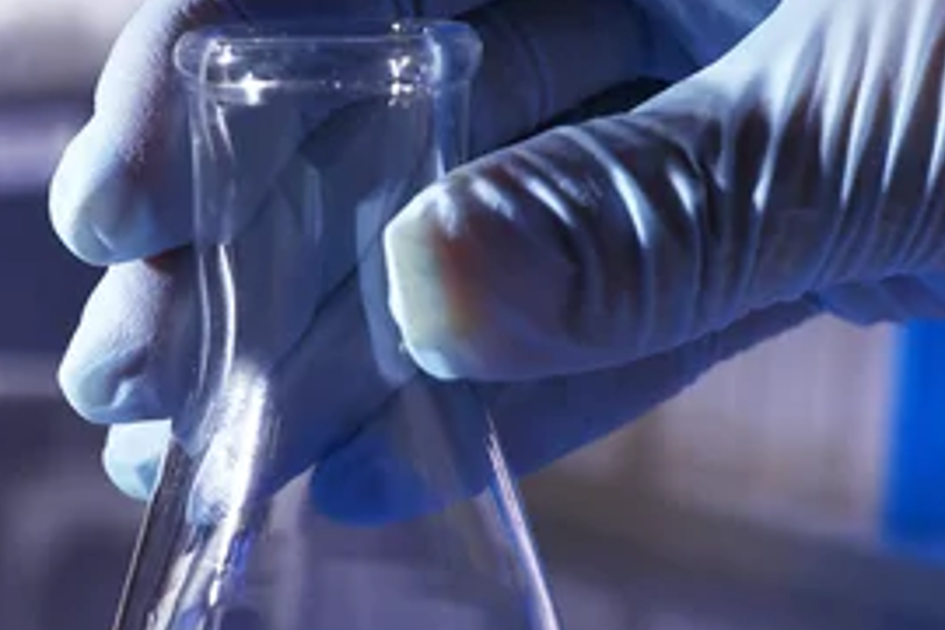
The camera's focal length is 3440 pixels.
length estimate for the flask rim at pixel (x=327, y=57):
1.3 inches
